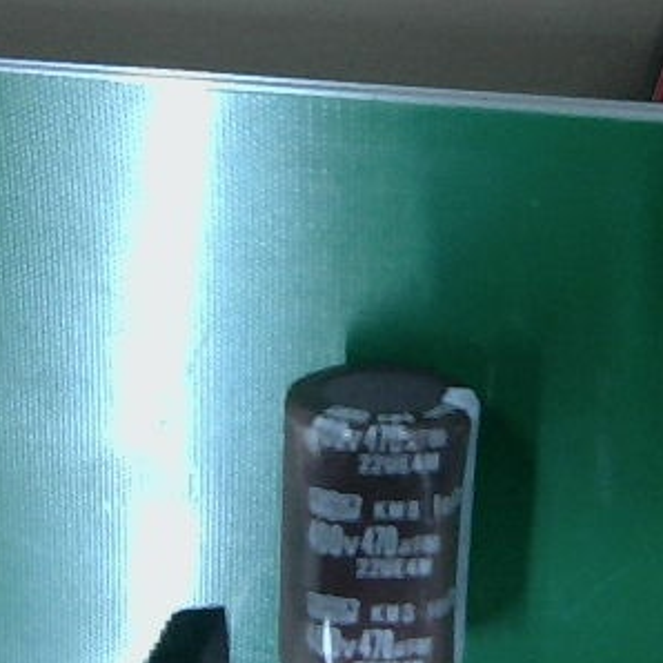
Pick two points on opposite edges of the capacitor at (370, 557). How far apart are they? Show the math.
Actual size ≈ 2.9 cm
Edge pixels: (282, 551), (466, 564)
Size in the image = √((466 - 282)² + (564 - 551)²) = 184 px
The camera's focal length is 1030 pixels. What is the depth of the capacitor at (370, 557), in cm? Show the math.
Distance from the camera = focal length · actual size / size in the image = 1030 · 2.9 / 184 = 16.2 cm
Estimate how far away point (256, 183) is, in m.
0.172
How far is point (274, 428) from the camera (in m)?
0.180
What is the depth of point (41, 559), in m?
0.191
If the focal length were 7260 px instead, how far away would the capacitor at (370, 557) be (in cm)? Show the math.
Distance from the camera = focal length · actual size / size in the image = 7260 · 2.9 / 184 = 114.4 cm
